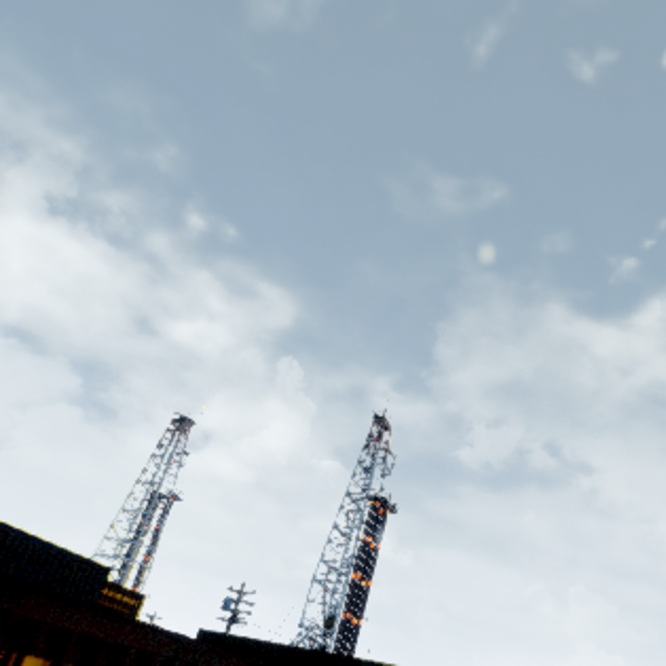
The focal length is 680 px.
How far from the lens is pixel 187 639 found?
224 inches

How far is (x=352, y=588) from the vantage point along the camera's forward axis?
227 feet

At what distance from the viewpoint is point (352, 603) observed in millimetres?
68283

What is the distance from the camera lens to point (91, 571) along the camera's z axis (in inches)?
981
